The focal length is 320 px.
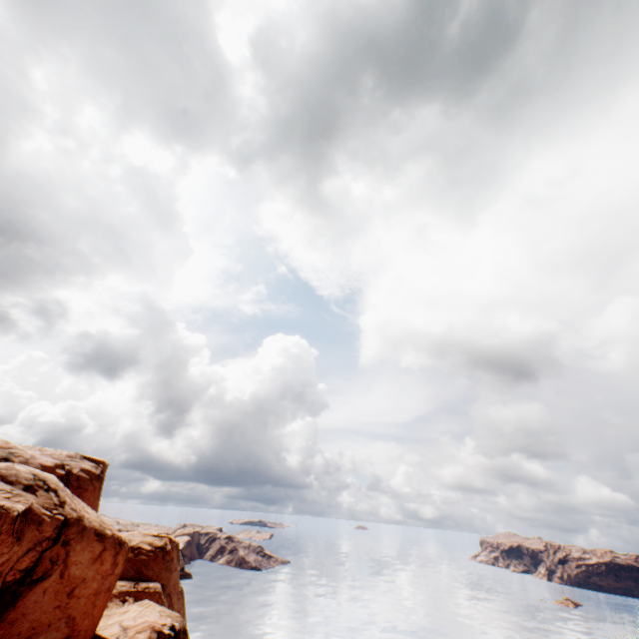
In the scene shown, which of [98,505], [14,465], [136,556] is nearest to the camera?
[14,465]

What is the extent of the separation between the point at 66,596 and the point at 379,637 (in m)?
76.2

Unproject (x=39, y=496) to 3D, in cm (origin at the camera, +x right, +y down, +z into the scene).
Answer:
(-2108, 1334, 2405)

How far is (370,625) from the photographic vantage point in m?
77.5

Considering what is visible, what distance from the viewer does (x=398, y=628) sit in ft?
253

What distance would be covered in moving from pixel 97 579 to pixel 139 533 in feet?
82.2

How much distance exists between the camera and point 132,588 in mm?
38000

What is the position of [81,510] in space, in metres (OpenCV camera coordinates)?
(-19.86, 15.94, 26.64)

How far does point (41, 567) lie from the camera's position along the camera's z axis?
2256 cm

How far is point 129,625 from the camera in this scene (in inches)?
1070

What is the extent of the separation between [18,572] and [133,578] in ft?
84.5

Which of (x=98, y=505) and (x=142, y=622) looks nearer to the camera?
(x=142, y=622)

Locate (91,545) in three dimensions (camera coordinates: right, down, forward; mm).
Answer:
(-18476, 18315, 25875)

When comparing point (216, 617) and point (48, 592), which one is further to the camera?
point (216, 617)

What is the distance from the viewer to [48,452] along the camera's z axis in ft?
108

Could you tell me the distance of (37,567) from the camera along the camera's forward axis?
73.4 ft

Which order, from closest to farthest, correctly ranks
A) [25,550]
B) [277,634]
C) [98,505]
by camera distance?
[25,550] → [98,505] → [277,634]

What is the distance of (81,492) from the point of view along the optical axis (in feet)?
105

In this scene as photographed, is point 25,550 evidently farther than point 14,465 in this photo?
No

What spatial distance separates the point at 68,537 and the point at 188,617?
71.7 meters

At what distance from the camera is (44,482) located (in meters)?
25.4

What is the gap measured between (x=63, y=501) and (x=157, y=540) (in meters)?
27.1

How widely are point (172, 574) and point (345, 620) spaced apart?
57800 mm
